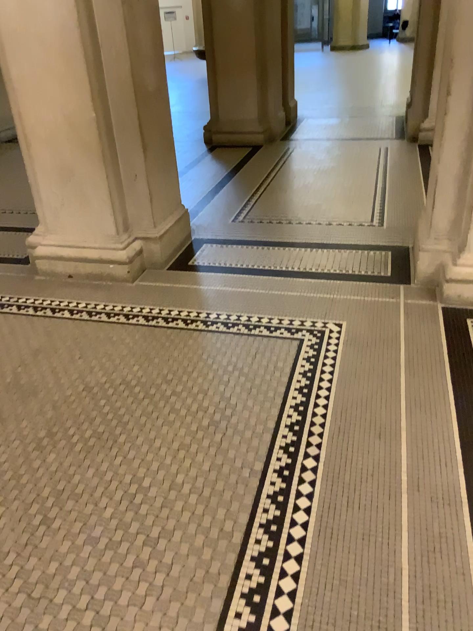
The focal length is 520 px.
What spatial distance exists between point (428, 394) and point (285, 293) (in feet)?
3.76

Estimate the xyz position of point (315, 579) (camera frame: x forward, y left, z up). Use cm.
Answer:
(160, -24, -83)

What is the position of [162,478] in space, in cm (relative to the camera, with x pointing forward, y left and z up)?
(198, 28, -64)

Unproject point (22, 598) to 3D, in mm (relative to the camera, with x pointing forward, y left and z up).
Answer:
(1597, 651, -885)

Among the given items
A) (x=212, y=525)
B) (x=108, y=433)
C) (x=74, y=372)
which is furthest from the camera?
(x=74, y=372)

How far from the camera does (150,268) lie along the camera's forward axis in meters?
3.63

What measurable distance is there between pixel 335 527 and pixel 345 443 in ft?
1.28

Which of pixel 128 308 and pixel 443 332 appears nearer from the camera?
pixel 443 332

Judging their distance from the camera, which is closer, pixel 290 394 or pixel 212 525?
pixel 212 525

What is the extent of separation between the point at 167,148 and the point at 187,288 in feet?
3.54

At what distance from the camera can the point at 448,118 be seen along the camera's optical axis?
8.93ft

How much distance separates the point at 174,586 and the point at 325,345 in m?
1.43

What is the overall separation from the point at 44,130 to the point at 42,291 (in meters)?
1.01

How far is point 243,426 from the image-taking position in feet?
7.24

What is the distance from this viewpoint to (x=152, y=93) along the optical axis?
3.33 m

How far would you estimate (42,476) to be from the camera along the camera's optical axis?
2.02m

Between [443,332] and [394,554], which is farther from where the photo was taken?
[443,332]

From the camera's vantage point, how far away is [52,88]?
3076 millimetres

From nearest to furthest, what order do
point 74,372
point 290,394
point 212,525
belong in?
point 212,525 < point 290,394 < point 74,372

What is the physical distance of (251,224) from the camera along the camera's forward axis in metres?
4.29

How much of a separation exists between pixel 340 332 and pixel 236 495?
3.87 feet

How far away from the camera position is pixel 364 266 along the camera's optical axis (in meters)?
3.48

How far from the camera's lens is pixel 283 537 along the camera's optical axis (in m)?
1.73
